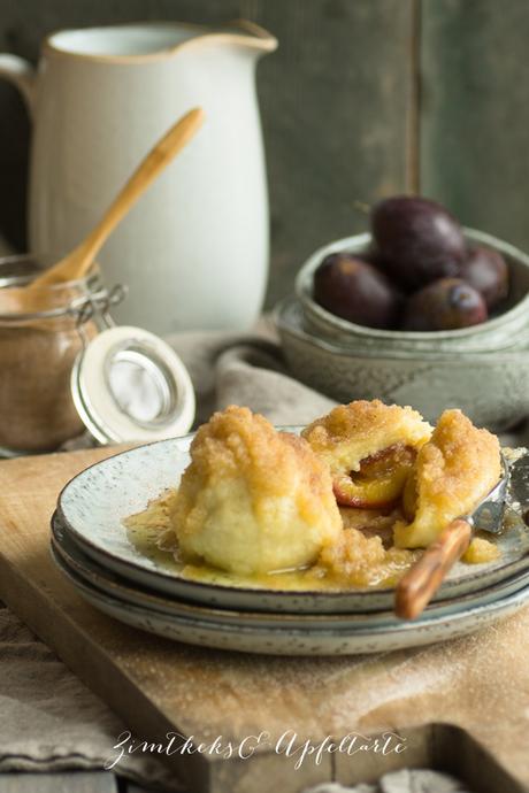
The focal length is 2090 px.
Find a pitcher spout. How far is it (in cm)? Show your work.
Position in the image: (252, 36)
Edges: (228, 23), (276, 47)
Span in the image = √((276 − 228)² + (47 − 23)²) = 54 px
True span ≈ 3.3 cm
Depth = focal length × true span ÷ span in the image = 2090 × 3.3 ÷ 54 = 127.7 cm
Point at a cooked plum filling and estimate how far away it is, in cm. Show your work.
Position in the image: (376, 478)
Edges: (338, 502), (415, 454)
Span in the image = √((415 − 338)² + (502 − 454)²) = 91 px
True span ≈ 3.8 cm
Depth = focal length × true span ÷ span in the image = 2090 × 3.8 ÷ 91 = 87.3 cm
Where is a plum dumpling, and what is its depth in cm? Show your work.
Position in the image: (253, 498)
Edges: (192, 444), (317, 554)
Span in the image = √((317 − 192)² + (554 − 444)²) = 167 px
True span ≈ 6.6 cm
Depth = focal length × true span ÷ span in the image = 2090 × 6.6 ÷ 167 = 82.6 cm
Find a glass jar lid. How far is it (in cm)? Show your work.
Position in the image: (131, 387)
Edges: (78, 355), (191, 424)
Span in the image = √((191 − 78)² + (424 − 355)²) = 132 px
True span ≈ 7.1 cm
Depth = focal length × true span ÷ span in the image = 2090 × 7.1 ÷ 132 = 112.4 cm
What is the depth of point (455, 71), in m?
1.545
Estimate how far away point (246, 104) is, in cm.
129.8
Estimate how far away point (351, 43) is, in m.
1.497
